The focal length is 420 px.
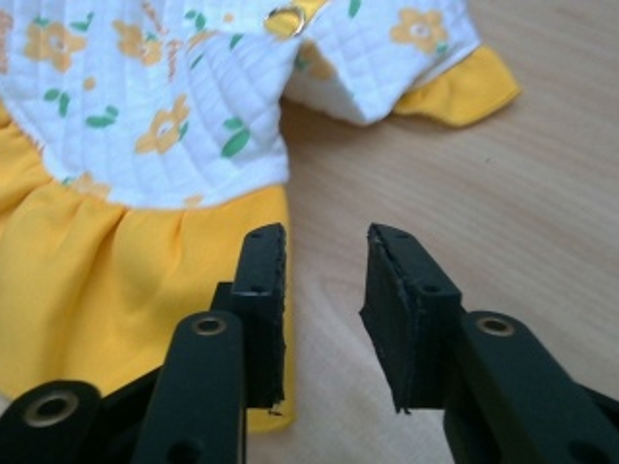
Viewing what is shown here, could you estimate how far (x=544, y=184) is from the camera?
0.603ft

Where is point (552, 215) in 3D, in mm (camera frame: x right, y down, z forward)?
(98, -7, 175)

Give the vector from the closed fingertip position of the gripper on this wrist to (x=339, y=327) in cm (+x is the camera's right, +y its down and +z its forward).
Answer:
(0.7, 2.8, 4.0)

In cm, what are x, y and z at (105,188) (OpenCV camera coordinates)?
(-8.0, -1.7, 16.2)

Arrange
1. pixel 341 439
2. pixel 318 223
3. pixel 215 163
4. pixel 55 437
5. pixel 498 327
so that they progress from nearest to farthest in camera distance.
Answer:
pixel 55 437, pixel 498 327, pixel 341 439, pixel 215 163, pixel 318 223

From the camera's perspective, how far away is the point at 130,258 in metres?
0.138

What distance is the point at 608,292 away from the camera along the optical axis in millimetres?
157

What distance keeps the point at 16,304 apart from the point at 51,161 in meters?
0.065

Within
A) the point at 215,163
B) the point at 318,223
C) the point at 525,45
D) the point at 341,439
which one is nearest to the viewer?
the point at 341,439

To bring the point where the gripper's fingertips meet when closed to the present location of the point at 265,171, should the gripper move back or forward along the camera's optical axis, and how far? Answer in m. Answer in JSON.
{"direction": "forward", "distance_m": 0.038}

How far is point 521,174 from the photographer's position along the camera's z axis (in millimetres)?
187

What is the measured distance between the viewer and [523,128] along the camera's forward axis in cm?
20.2

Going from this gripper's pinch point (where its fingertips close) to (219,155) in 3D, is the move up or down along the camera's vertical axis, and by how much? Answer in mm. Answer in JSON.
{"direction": "up", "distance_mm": 35}

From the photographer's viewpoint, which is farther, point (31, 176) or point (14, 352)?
point (31, 176)

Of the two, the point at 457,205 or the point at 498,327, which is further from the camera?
the point at 457,205

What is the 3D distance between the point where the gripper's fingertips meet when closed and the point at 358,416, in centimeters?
6.0

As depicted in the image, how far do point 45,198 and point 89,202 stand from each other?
21 mm

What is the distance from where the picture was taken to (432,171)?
0.624ft

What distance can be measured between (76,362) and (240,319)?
0.099m

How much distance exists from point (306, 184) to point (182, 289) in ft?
0.279

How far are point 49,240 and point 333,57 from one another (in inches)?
6.00

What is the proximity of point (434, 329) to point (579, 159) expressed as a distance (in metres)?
0.163

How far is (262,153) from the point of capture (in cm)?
15.4

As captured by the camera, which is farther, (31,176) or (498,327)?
(31,176)

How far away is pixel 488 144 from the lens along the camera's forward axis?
197 mm

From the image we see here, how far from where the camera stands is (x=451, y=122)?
200 mm

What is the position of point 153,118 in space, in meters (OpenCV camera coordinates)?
(-0.067, -0.049, 0.177)
